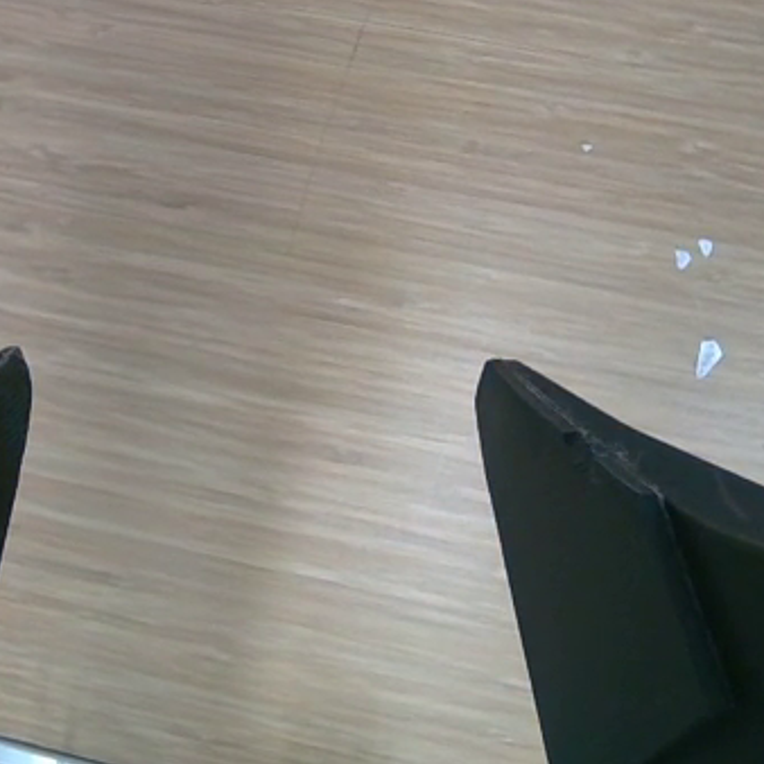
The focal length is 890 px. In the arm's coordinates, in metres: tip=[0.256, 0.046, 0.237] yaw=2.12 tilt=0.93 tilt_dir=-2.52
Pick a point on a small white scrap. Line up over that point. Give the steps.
Small white scrap: at (713, 353)
Going straight down, the gripper lands at: (319, 338)
Error right in the image ≈ 0.159 m
Error up in the image ≈ -0.006 m
Image right, in the arm's axes = (cos(yaw), sin(yaw)) = (cos(2.12), sin(2.12)) = (-0.522, 0.853)
Image up, in the arm's axes = (-sin(yaw), cos(yaw)) = (-0.853, -0.522)
Move = error right · image right + error up · image up = 0.159 · (-0.522, 0.853) + (-0.006) · (-0.853, -0.522) = (-0.078, 0.139) m
Goal = tip + move = (0.256, 0.046) + (-0.078, 0.139) = (0.178, 0.185) m
Length of the move = √((-0.078)² + 0.139²) = 0.159 m
Lined up before the move (within 0.02 m)? 0.159 ≥ 0.02, so no
